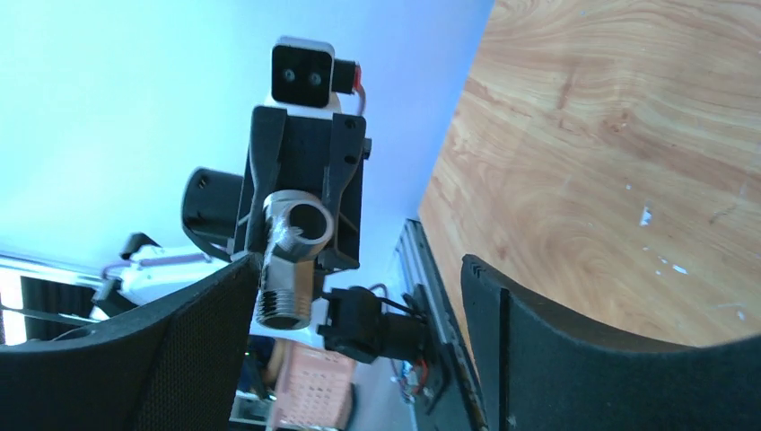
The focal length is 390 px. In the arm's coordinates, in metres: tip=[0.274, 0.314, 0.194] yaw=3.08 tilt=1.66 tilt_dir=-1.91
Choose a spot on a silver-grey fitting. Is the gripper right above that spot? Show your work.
Silver-grey fitting: at (300, 220)
Where the gripper would land: (361, 264)
Offset right in the picture ≈ 0.011 m, after correcting for the viewing angle (in raw pixels, the point is left of the landing spot)
Offset up in the picture ≈ 0.003 m
Picture right, in the arm's axes = (cos(yaw), sin(yaw)) = (cos(3.08), sin(3.08)) = (-0.998, 0.062)
Picture up, in the arm's axes = (-sin(yaw), cos(yaw)) = (-0.062, -0.998)
Move = offset right × picture right + offset up × picture up = 0.011 × (-0.998, 0.062) + 0.003 × (-0.062, -0.998) = (-0.011, -0.002) m
Target = tip + move = (0.274, 0.314) + (-0.011, -0.002) = (0.263, 0.312) m
Length of the move = √((-0.011)² + (-0.002)²) = 0.011 m
Lined up (within 0.02 m)? 0.011 < 0.02, so yes
